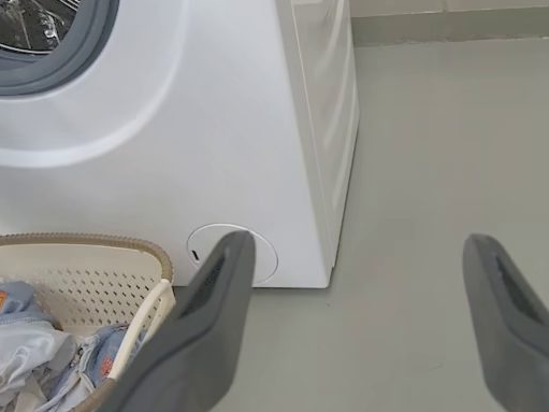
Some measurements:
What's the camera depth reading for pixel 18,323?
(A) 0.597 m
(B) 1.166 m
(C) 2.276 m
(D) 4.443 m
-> (A) 0.597 m
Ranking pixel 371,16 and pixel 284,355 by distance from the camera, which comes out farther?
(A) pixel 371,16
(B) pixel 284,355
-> (A) pixel 371,16
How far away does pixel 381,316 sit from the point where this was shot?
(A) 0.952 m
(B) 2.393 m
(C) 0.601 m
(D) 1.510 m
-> (C) 0.601 m
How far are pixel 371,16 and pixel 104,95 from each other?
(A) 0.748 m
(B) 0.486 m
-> (A) 0.748 m
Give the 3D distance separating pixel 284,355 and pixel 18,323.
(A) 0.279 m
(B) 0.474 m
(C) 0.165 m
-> (A) 0.279 m
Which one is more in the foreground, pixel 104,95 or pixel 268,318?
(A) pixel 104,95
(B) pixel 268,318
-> (A) pixel 104,95
